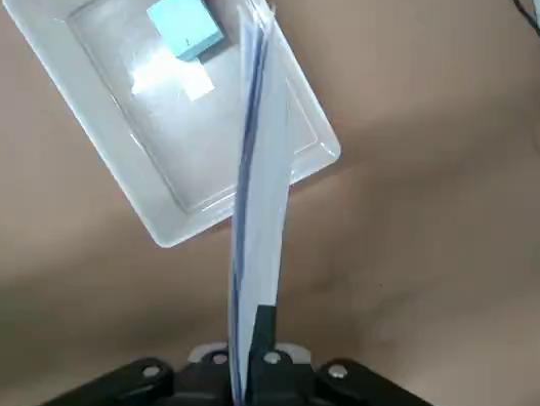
Let me know whether the surface at 511,273 is farther from the camera than 1000 millimeters. True or false?
false
Between the surface at 385,36 and the surface at 513,216, how far is it? Tell me briefly.
Around 309 millimeters.
Can you see whether the surface at 452,291 or the surface at 249,227 is farther from the camera? Answer in a sentence.
It's the surface at 452,291.
From where this photo was taken, how far away is the surface at 101,300? Answer in a sentence.
The camera is 606 millimeters from the surface at 101,300.
The surface at 513,216 or the surface at 381,382, farther from camera? Answer in a sentence.
That's the surface at 513,216.
